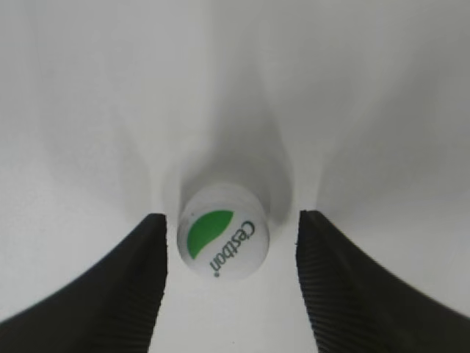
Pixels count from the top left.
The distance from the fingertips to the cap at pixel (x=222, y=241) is 0.5 cm.
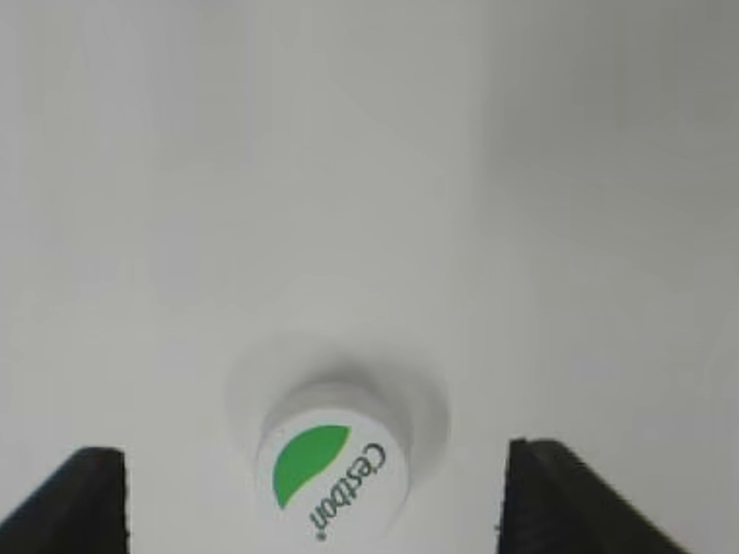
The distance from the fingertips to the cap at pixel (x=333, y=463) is 8.1 cm.
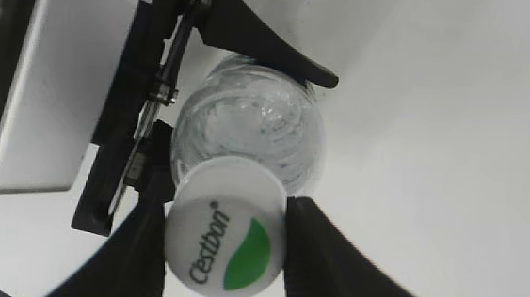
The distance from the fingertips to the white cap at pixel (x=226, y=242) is 0.6 cm.
